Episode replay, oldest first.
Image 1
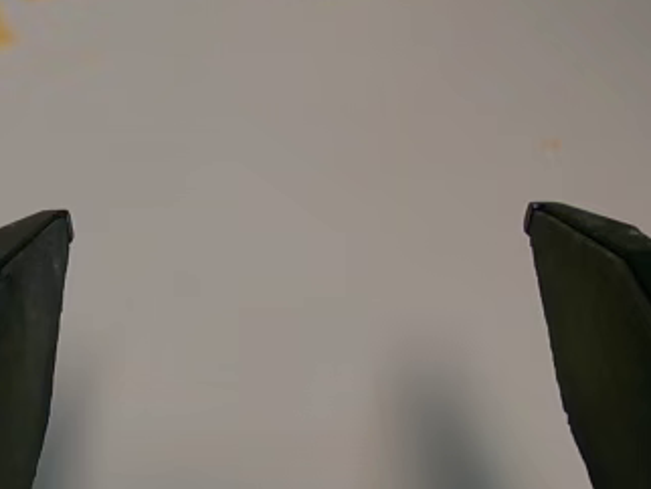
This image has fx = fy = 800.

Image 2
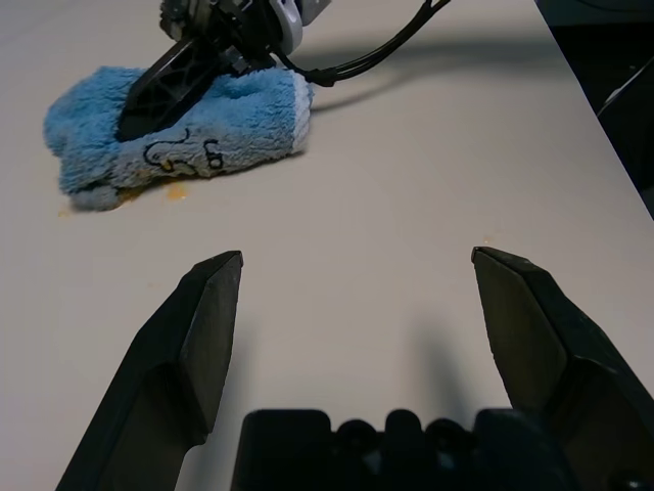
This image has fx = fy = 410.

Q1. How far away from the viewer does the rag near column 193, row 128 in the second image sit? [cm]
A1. Approx. 25.4 centimeters.

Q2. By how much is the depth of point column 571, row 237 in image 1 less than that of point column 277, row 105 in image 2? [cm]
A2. 14.1 centimeters.

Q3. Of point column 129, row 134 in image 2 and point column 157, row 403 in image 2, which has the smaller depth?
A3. Point column 157, row 403 in image 2.

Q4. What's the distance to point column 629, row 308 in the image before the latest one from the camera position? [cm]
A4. Approx. 10.1 centimeters.

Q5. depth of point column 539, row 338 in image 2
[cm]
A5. Approx. 8.7 centimeters.

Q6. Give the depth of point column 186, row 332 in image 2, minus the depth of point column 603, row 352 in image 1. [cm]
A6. -2.5 centimeters.

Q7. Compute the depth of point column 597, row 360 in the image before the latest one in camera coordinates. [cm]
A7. Approx. 10.9 centimeters.

